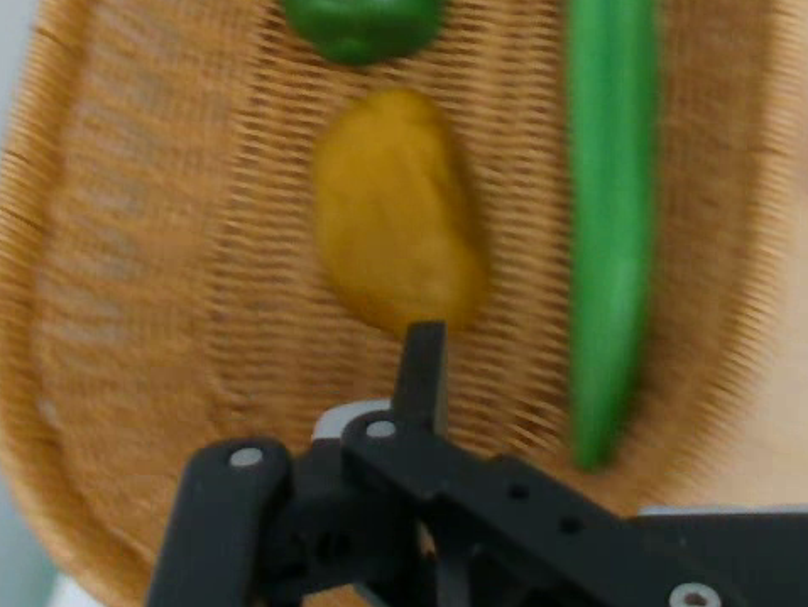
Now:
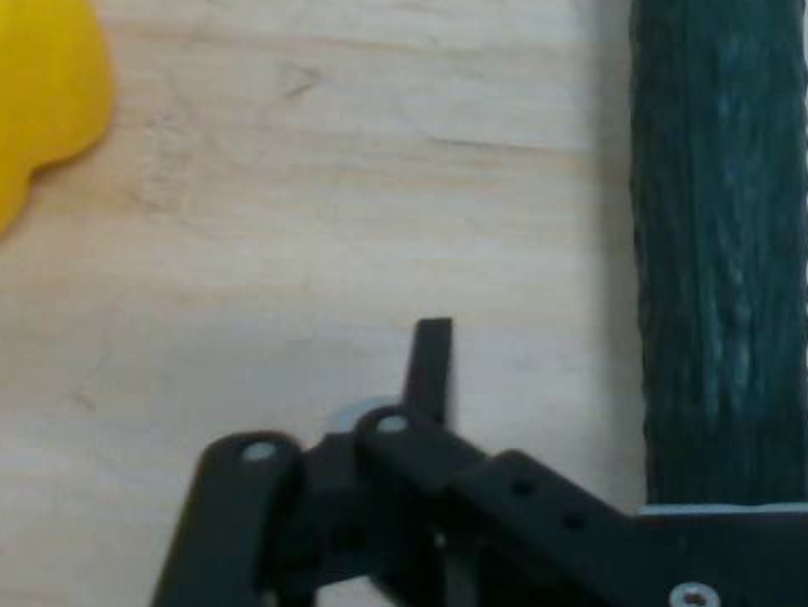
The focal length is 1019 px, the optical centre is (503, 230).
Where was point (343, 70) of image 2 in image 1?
out of view
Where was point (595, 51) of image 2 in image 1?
out of view
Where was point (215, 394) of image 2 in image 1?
out of view
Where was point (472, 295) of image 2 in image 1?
out of view
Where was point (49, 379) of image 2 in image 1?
out of view
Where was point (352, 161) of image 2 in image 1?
out of view
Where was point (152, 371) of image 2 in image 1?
out of view
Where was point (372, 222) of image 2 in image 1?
out of view
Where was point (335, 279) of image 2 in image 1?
out of view
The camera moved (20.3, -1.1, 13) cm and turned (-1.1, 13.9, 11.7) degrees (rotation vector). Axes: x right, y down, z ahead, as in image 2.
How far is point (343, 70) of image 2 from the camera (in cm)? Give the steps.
In image 1: out of view, so can't triangulate
Depth by eye ≈ 25.6 cm
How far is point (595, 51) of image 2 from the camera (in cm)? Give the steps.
In image 1: out of view, so can't triangulate
Depth by eye ≈ 25.5 cm
